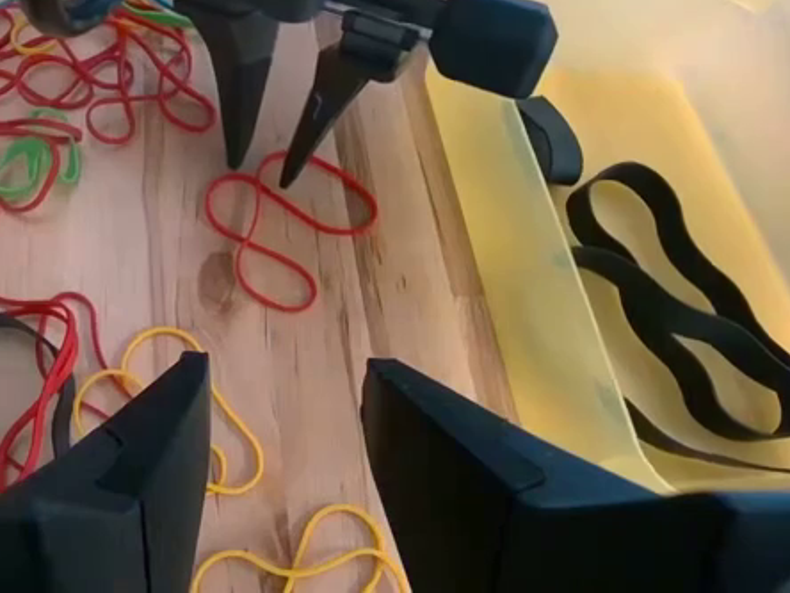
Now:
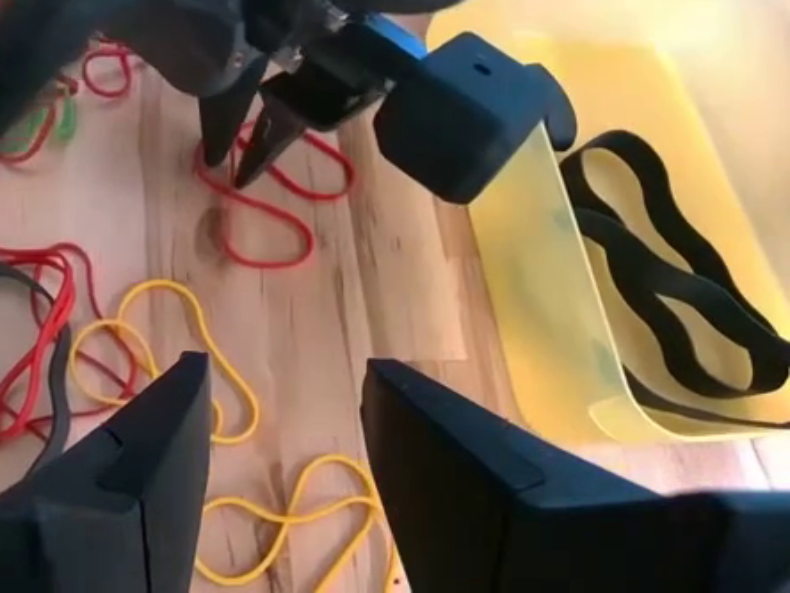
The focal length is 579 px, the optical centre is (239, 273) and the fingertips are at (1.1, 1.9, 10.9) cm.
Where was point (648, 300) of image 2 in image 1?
[666, 340]
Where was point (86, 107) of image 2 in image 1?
[91, 154]
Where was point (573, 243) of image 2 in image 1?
[572, 278]
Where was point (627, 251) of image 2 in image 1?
[641, 291]
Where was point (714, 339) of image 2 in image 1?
[738, 381]
